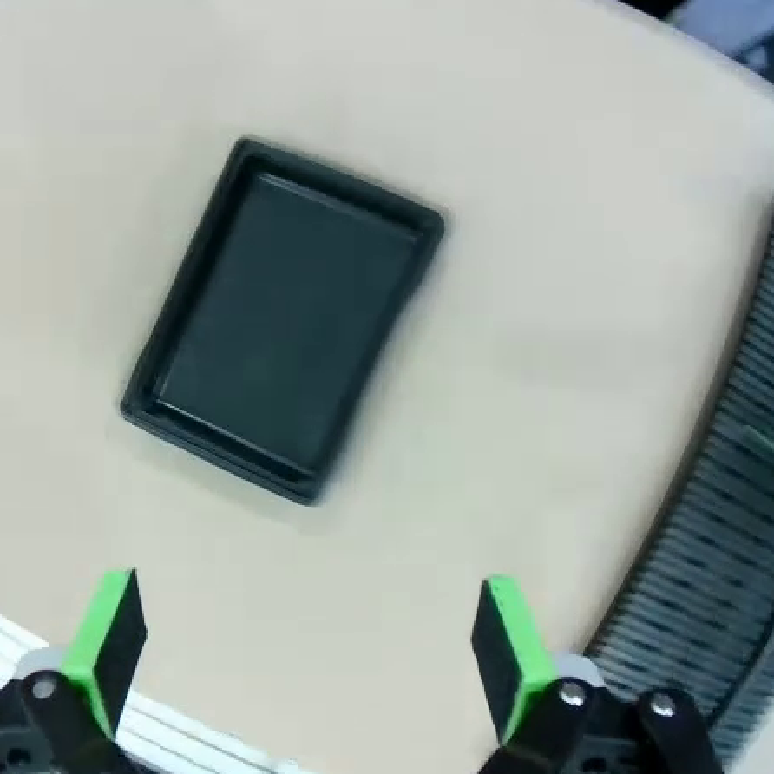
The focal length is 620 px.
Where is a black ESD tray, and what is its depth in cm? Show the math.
Position in the image: (308, 257)
Edges: (214, 462), (345, 174)
Span in pixels = √((345 - 214)² + (462 - 174)²) = 316 px
Actual span ≈ 18.7 cm
Depth = focal length × actual span / span in pixels = 620 × 18.7 / 316 = 36.7 cm
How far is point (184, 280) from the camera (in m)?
0.363
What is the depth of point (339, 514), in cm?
39.1
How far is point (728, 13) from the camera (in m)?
1.041
